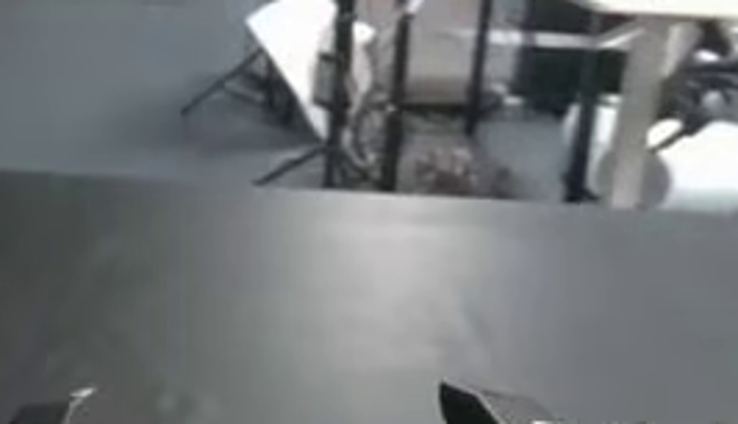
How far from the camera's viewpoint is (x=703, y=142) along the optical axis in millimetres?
2871

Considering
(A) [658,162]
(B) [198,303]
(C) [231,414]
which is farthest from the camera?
(A) [658,162]

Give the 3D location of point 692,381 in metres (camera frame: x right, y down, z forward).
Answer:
(0.150, 0.080, 0.462)

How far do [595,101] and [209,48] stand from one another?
8.342ft

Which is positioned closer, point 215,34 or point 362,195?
point 362,195

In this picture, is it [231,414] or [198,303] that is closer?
[231,414]

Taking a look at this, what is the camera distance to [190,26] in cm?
488.6

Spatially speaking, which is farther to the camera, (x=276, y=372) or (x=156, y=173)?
(x=156, y=173)

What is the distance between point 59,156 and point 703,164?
198.6 centimetres

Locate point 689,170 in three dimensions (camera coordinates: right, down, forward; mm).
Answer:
(905, -122, 2791)

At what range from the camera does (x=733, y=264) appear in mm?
589

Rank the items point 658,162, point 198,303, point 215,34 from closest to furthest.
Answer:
1. point 198,303
2. point 658,162
3. point 215,34

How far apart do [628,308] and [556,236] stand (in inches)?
3.46

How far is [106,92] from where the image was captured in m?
3.64

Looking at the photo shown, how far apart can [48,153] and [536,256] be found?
8.765 feet

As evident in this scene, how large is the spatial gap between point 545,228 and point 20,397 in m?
0.35

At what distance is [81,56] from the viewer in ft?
13.52

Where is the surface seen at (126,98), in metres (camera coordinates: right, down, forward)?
(-0.982, -0.459, 3.580)

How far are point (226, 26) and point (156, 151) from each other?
204.9 centimetres

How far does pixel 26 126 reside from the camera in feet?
10.52

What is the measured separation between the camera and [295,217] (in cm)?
58.9

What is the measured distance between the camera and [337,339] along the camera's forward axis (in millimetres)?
463

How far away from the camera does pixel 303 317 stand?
480 mm
